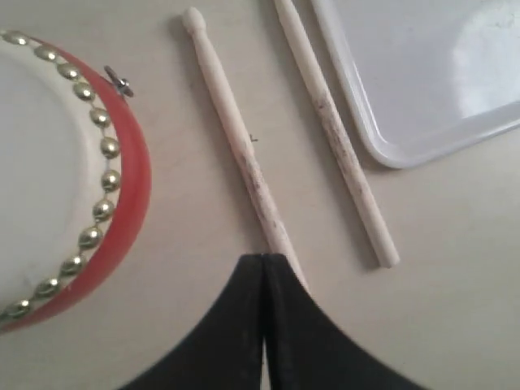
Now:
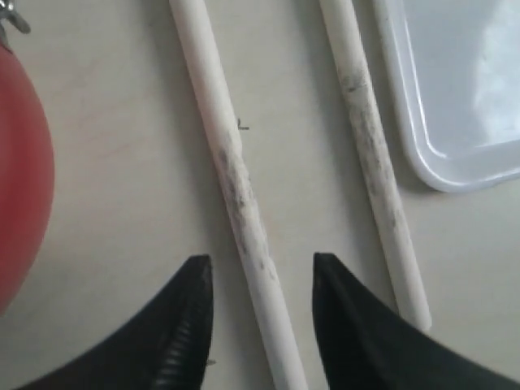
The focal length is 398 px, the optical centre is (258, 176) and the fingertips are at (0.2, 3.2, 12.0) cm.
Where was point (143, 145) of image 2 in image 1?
[193, 157]
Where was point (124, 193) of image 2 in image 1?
[185, 188]
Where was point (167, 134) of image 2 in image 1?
[207, 149]
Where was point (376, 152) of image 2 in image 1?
[342, 145]
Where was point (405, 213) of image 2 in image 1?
[368, 184]
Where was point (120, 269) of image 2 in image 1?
[188, 235]
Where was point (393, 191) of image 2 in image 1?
[358, 170]
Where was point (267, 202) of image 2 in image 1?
[276, 186]
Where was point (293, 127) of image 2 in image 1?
[286, 136]
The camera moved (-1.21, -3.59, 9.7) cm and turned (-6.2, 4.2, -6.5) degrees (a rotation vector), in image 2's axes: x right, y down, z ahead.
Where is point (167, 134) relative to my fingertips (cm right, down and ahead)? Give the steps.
Same point in image 1: (207, 149)
Lens distortion: small
Corrected for the turn = (207, 149) rotated by (6.2, -4.2, 6.5) degrees = (182, 97)
Disparity in y = 97 - 134 = -37 px
Pixels from centre = 97 - 176 = -79 px
Depth = (focal length · move down - pixels from centre · move ahead) / disparity = (398 · (-3.59) - (-79) · 9.7) / (-37) = (-1428.82 - (-766.3)) / (-37) = -662.52 / (-37) = 17.9 cm
Right of the camera = (x - centre x) · depth / focal length = (167 - 258) · 17.9 / 398 = -4.1 cm
Down from the camera = (y - centre y) · depth / focal length = (134 - 176) · 17.9 / 398 = -1.9 cm
From the fingertips = (right, down, depth) - fingertips = (-4.1, -1.9, 17.9) - (0.2, 3.2, 12.0) = (-4.3, -5.1, 5.9) cm
Between the fingers? no
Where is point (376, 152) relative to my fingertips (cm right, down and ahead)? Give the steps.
Same point in image 1: (342, 145)
Lens distortion: small
Corrected for the turn = (342, 145) rotated by (6.2, -4.2, 6.5) degrees = (318, 110)
Disparity in x = 318 - 376 = -58 px
Pixels from centre = 318 - 258 = 60 px
Depth = (focal length · move right - pixels from centre · move ahead) / disparity = (398 · (-1.21) - 60 · 9.7) / (-58) = (-481.58 - 582) / (-58) = -1063.58 / (-58) = 18.3 cm
Right of the camera = (x - centre x) · depth / focal length = (376 - 258) · 18.3 / 398 = 5.4 cm
Down from the camera = (y - centre y) · depth / focal length = (152 - 176) · 18.3 / 398 = -1.1 cm
From the fingertips = (right, down, depth) - fingertips = (5.4, -1.1, 18.3) - (0.2, 3.2, 12.0) = (5.2, -4.3, 6.3) cm
Between the fingers? no
